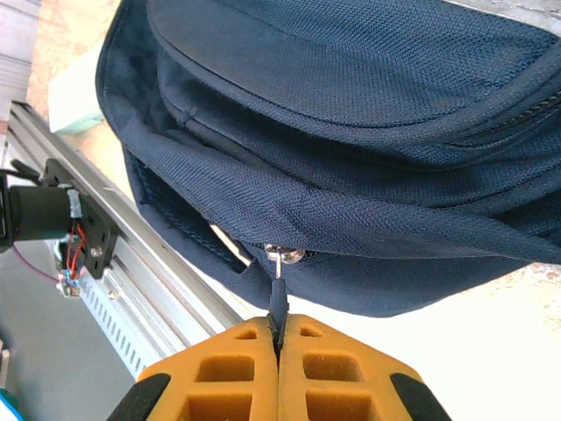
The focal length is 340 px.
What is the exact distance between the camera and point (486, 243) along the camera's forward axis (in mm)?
96

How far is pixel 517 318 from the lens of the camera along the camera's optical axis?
0.497 ft

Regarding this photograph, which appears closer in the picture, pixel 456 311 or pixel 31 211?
pixel 456 311

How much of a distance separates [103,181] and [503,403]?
403mm

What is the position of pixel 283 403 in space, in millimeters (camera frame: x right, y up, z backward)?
(0, -31, -55)

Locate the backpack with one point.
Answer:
(368, 132)

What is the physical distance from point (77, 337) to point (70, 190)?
0.609 feet

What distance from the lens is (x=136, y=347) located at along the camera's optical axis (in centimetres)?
34.5

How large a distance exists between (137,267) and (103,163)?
132mm

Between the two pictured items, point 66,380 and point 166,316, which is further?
point 66,380

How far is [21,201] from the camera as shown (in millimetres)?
354

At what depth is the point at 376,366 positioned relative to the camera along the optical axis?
0.214 ft

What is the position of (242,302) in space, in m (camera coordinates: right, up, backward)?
(-0.030, -0.070, -0.259)

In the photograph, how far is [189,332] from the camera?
294mm

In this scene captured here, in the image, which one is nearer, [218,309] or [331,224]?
[331,224]

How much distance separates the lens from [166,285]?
315mm

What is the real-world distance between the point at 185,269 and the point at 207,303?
41 millimetres

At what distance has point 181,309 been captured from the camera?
11.87 inches
